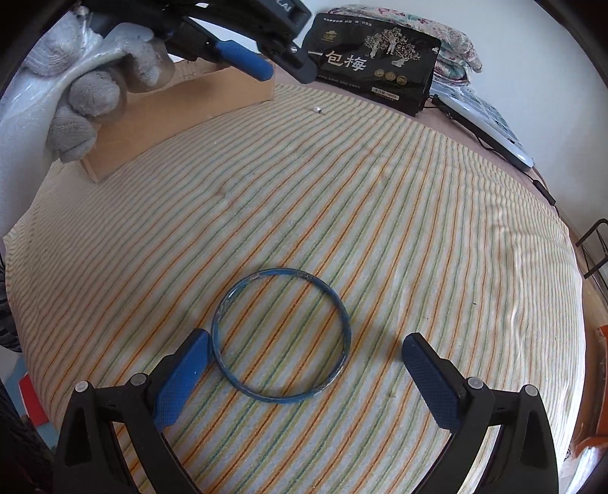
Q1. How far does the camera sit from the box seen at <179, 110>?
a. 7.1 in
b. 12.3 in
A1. a

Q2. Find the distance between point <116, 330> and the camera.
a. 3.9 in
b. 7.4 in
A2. a

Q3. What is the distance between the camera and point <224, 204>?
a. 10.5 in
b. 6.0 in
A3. b

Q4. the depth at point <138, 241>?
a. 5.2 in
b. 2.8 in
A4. a

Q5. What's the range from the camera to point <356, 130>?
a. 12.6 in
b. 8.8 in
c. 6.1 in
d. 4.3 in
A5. b

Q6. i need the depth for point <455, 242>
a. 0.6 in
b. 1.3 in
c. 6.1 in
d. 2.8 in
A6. c

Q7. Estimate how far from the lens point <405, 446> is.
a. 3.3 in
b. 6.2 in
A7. a

